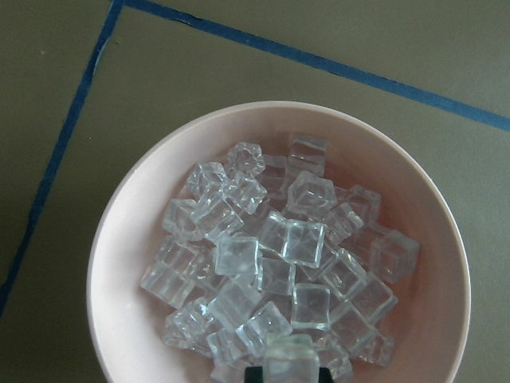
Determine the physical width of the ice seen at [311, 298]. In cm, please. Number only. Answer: 2.3
